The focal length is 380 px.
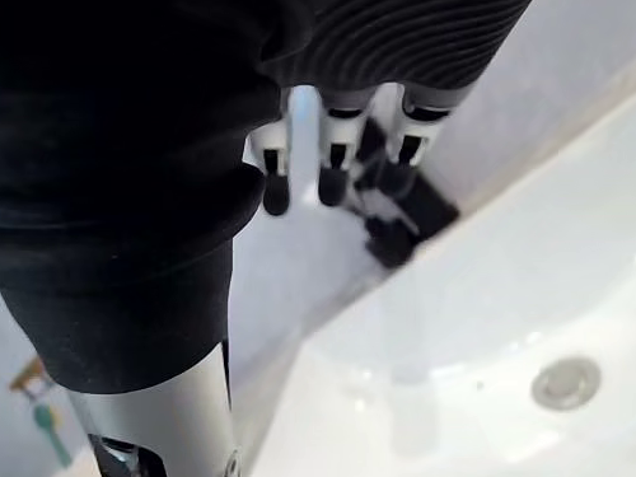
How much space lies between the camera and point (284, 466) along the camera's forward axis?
0.348 m

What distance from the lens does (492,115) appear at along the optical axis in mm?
429

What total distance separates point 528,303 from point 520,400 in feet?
0.291

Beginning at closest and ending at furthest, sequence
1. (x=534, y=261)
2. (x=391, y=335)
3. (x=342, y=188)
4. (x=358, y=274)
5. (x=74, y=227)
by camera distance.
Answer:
1. (x=74, y=227)
2. (x=342, y=188)
3. (x=534, y=261)
4. (x=391, y=335)
5. (x=358, y=274)

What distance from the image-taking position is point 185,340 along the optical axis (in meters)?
0.061

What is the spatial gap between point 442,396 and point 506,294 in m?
0.122

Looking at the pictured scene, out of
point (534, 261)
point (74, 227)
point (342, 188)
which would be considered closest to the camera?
point (74, 227)

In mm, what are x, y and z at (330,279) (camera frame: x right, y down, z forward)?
(17, 58, 541)

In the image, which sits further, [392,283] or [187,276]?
[392,283]

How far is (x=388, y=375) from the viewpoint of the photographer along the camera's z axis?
1.434 feet

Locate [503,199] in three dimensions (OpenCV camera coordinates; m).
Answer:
(0.172, -0.036, 0.362)

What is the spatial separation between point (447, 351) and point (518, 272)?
4.27 inches

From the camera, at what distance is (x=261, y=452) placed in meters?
0.353

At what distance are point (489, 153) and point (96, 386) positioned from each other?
0.461 m

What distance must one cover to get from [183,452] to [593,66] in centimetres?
49.0

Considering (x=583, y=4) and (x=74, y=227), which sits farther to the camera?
(x=583, y=4)

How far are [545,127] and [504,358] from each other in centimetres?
23.5

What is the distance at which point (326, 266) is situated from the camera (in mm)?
535

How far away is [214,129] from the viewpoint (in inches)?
1.96

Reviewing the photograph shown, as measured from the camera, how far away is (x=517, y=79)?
0.413 metres

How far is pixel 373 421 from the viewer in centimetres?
41.2

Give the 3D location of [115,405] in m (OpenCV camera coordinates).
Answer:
(-0.033, 0.027, 0.061)
